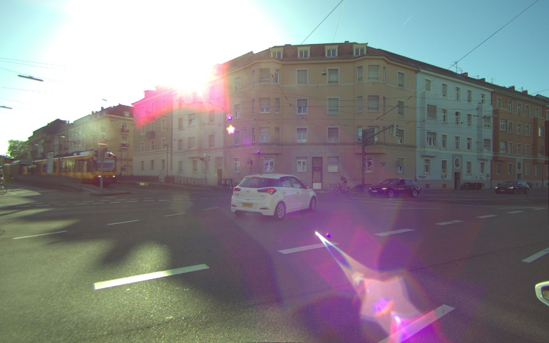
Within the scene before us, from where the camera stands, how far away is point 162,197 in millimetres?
14588

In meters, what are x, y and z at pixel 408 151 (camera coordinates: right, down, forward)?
(16.60, -2.68, 35.43)

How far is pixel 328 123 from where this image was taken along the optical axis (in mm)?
33439

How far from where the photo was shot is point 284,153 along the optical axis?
34.0m

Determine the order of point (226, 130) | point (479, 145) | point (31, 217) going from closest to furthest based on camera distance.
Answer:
point (31, 217) → point (226, 130) → point (479, 145)

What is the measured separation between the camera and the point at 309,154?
3369 centimetres

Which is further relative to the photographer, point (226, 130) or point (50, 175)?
point (226, 130)

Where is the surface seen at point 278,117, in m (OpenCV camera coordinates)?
(0.22, -6.49, 33.80)

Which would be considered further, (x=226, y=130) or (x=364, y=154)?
(x=226, y=130)

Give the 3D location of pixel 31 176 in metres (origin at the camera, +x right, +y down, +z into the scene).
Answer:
(-29.58, 0.38, 33.91)

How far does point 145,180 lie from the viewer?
3314cm

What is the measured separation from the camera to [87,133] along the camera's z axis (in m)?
74.2

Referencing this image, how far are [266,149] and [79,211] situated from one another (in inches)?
979

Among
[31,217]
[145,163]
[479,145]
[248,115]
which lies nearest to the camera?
[31,217]

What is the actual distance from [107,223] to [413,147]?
3618 centimetres

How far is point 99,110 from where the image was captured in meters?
71.7

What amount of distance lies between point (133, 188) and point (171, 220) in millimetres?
16519

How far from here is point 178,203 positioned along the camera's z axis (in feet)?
39.6

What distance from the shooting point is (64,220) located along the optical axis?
7508 millimetres

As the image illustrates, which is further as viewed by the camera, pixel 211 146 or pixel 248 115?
pixel 211 146

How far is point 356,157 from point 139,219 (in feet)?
94.0

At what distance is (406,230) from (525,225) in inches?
162

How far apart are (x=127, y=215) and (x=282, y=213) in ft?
15.7
